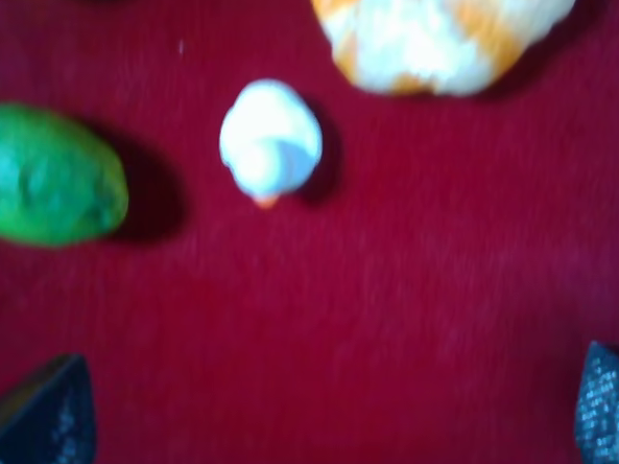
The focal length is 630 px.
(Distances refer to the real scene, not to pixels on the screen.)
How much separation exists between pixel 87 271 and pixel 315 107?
0.476 feet

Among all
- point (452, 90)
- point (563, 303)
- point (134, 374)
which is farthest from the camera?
point (134, 374)

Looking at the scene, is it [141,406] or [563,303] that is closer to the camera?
[563,303]

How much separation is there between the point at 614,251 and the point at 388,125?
0.385ft

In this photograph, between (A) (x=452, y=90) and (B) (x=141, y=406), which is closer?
(A) (x=452, y=90)

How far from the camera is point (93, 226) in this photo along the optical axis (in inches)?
10.90

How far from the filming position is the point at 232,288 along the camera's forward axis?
32.1 centimetres

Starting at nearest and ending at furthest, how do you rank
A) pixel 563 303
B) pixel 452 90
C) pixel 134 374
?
pixel 452 90 < pixel 563 303 < pixel 134 374

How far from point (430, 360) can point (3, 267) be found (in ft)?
0.738

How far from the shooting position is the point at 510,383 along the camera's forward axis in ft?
1.021

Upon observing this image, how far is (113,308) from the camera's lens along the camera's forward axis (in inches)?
13.10

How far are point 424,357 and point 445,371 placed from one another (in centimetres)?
1.2

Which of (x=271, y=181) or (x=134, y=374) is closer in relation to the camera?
(x=271, y=181)

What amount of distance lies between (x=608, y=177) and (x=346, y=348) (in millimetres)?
146

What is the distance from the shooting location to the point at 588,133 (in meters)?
0.282

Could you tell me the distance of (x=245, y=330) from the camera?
325mm

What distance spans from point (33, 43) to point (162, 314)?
14.5cm

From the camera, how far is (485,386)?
1.028 ft

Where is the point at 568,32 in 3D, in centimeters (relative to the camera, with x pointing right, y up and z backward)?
(11.1, 8.5, -27.4)

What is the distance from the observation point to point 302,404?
0.329m

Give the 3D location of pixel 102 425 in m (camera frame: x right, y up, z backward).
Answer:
(-0.111, -0.104, -0.347)

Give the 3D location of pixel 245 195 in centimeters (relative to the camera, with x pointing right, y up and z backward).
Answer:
(-3.1, 1.8, -31.0)

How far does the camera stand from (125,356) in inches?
13.28
